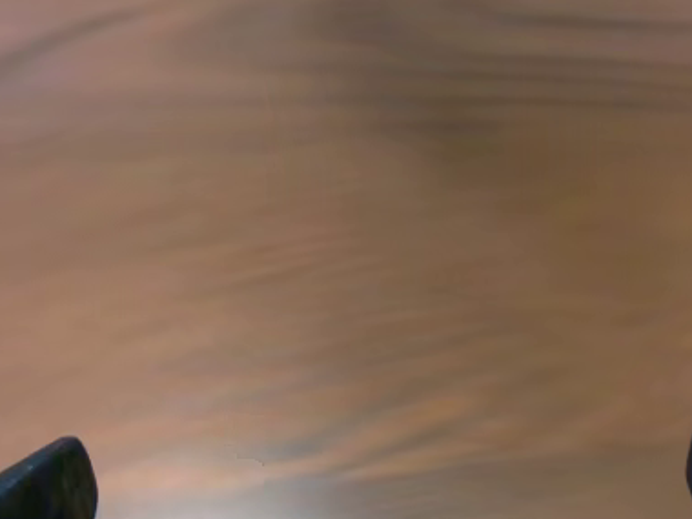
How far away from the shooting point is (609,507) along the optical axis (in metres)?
0.316

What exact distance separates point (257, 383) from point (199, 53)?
0.651ft

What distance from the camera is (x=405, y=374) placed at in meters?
0.329

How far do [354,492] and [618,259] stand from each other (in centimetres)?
20.0

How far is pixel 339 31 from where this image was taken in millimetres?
361

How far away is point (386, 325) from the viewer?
333 mm

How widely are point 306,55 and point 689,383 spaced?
29.5cm

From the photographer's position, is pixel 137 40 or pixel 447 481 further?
pixel 137 40

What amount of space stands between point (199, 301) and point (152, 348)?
0.119 feet

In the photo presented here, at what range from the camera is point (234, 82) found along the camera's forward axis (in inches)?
14.01

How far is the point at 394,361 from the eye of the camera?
12.98 inches

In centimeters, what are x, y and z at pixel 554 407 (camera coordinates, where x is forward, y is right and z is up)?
(32.5, 11.7, -8.3)

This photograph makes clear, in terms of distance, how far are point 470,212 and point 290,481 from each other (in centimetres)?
18.1

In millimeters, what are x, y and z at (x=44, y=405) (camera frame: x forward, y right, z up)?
(328, -164, -79)

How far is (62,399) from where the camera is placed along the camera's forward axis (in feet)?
1.078

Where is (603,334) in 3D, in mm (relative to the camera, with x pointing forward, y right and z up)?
(331, 148, -43)

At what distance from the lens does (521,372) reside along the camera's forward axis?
32.8cm

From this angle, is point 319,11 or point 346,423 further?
point 319,11

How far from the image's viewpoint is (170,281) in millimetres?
338

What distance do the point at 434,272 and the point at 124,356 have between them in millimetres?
179
